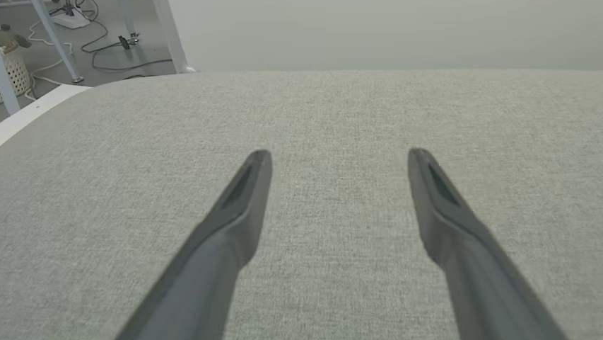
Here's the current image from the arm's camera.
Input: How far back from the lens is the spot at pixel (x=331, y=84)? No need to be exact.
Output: 34 cm
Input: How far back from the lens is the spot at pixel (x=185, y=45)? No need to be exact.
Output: 64 cm
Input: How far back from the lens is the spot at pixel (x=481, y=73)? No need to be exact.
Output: 34 cm
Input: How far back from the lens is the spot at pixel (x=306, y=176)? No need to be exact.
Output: 24 cm
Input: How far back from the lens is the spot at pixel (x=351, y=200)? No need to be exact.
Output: 22 cm
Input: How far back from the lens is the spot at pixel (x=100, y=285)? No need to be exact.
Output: 20 cm
